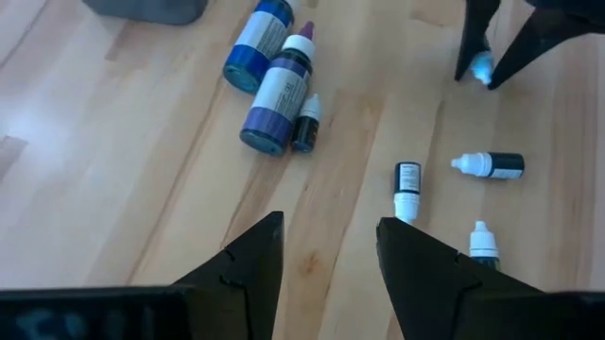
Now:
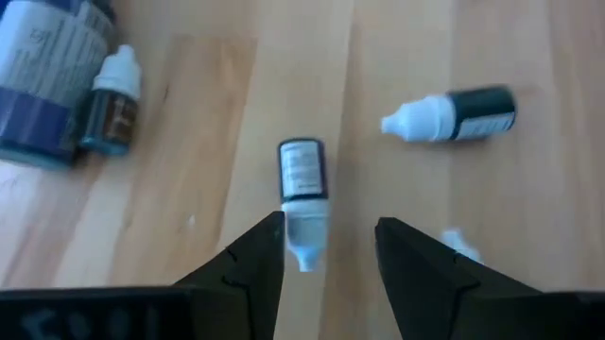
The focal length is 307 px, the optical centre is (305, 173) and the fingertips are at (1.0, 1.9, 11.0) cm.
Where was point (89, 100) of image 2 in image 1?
[298, 121]
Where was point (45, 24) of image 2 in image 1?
[292, 81]
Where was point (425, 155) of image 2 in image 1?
[472, 183]
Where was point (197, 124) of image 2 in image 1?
[347, 142]
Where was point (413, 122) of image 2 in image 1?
[468, 164]
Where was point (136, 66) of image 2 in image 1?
[320, 106]
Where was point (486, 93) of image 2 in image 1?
[509, 156]
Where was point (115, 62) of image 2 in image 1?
[313, 103]
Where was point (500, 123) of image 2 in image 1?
[514, 173]
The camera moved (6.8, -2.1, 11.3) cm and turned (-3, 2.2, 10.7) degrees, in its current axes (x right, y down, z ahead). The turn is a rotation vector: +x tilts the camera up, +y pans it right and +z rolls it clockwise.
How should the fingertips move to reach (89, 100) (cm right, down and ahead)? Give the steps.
Same point in image 1: (298, 121)
Lens distortion: small
With the camera's turn undone = (298, 121) rotated by (3, -2.2, -10.7) degrees = (275, 108)
Parallax in x = 275 - 89 = 186 px
Pixels from centre = 275 - 305 = -30 px
Depth = (focal length · move right - pixels from centre · move ahead) / parallax = (307 · 6.8 - (-30) · 11.3) / 186 = (2087.6 - (-339)) / 186 = 2426.6 / 186 = 13.0 cm
Right of the camera = (x - centre x) · depth / focal length = (89 - 305) · 13.0 / 307 = -9.1 cm
Down from the camera = (y - centre y) · depth / focal length = (100 - 173) · 13.0 / 307 = -3.1 cm
From the fingertips = (right, down, depth) - fingertips = (-9.1, -3.1, 13.0) - (1.0, 1.9, 11.0) = (-10.1, -5.0, 2.0) cm
If I closed now, would that point be between the fingertips? no
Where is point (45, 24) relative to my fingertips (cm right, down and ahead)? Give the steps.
Same point in image 1: (292, 81)
Lens distortion: small
With the camera's turn undone = (292, 81) rotated by (3, -2.2, -10.7) degrees = (261, 68)
Parallax in x = 261 - 45 = 216 px
Pixels from centre = 261 - 305 = -44 px
Depth = (focal length · move right - pixels from centre · move ahead) / parallax = (307 · 6.8 - (-44) · 11.3) / 216 = (2087.6 - (-497.2)) / 216 = 2584.8 / 216 = 12.0 cm
Right of the camera ≈ -10.3 cm
Down from the camera ≈ -5.9 cm
From the fingertips = (right, down, depth) - fingertips = (-10.3, -5.9, 12.0) - (1.0, 1.9, 11.0) = (-11.3, -7.8, 1.0) cm
If I closed now, would that point be between the fingertips? no
